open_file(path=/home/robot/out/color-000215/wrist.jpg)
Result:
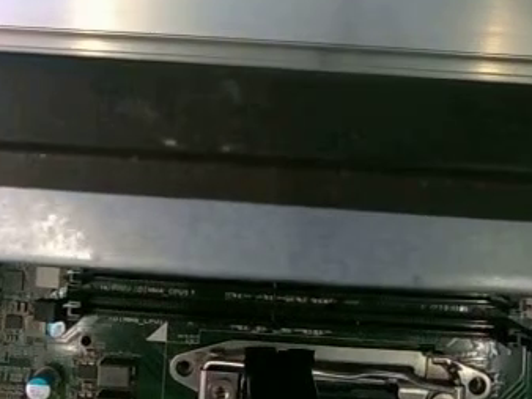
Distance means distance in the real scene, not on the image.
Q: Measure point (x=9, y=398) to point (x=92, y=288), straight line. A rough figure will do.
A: approx. 0.05 m
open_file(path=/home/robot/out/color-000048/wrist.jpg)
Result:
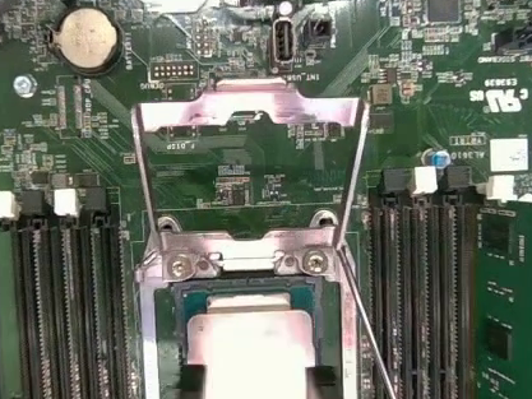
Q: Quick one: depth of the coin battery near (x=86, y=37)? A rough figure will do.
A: approx. 0.16 m
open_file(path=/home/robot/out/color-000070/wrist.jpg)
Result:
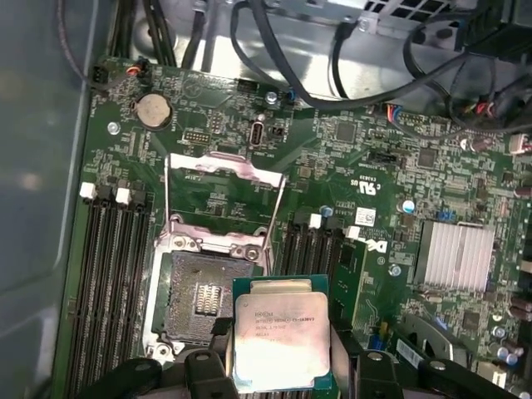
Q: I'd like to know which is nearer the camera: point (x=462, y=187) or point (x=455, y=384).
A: point (x=455, y=384)
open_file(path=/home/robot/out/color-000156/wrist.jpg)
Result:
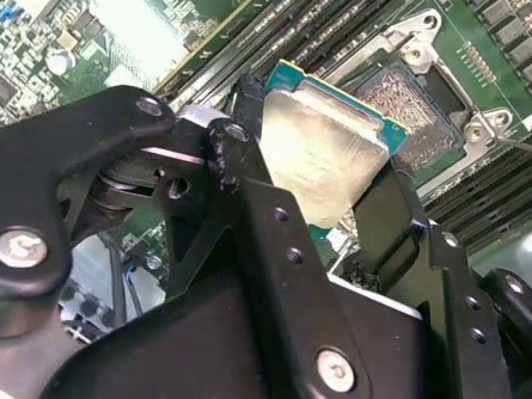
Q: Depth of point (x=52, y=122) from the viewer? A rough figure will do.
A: approx. 0.08 m
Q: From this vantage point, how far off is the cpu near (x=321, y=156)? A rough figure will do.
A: approx. 0.14 m
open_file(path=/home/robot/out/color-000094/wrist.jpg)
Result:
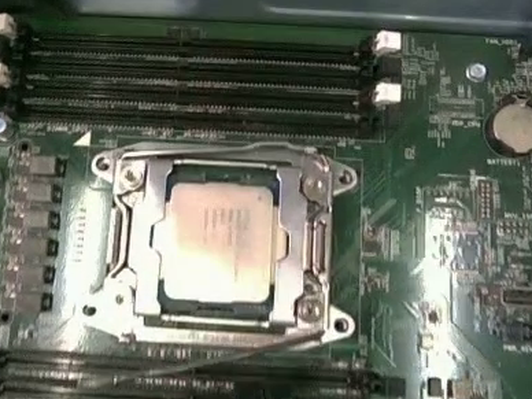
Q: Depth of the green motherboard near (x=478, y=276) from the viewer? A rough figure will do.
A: approx. 0.21 m
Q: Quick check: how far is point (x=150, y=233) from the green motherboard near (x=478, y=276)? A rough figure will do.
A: approx. 0.13 m
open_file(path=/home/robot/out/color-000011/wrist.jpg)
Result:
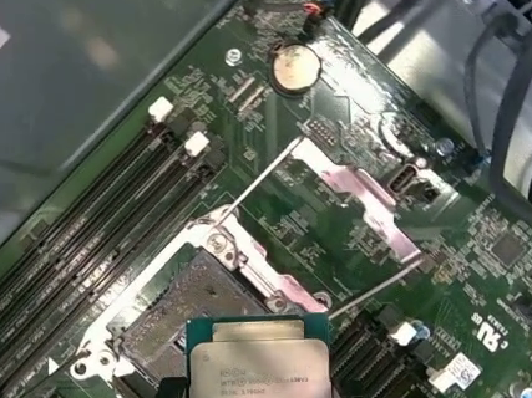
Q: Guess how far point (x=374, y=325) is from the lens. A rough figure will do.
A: approx. 0.20 m
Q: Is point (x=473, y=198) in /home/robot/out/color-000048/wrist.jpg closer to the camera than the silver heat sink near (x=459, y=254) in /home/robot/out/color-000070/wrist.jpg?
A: yes
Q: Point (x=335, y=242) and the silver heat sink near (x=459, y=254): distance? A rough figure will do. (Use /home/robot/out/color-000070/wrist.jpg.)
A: approx. 0.08 m
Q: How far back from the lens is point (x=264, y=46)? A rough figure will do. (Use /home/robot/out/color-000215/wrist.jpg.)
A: approx. 0.23 m
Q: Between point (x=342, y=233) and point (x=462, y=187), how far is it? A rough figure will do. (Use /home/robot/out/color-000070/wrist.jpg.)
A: approx. 0.09 m
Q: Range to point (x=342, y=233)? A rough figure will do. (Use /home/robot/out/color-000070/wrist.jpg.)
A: approx. 0.21 m
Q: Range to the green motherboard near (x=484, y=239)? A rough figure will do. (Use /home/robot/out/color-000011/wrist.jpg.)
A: approx. 0.22 m
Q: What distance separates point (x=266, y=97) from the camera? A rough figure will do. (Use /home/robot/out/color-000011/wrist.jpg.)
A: approx. 0.22 m
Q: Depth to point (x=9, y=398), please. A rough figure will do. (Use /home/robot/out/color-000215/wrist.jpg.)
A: approx. 0.20 m
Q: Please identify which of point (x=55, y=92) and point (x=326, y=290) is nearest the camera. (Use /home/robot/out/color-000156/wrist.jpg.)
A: point (x=326, y=290)
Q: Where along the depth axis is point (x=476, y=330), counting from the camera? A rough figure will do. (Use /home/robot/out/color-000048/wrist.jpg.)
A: approx. 0.18 m
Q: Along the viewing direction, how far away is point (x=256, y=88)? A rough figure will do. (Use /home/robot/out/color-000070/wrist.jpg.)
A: approx. 0.21 m
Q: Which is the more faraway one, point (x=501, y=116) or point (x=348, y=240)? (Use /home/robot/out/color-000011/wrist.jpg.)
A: point (x=348, y=240)
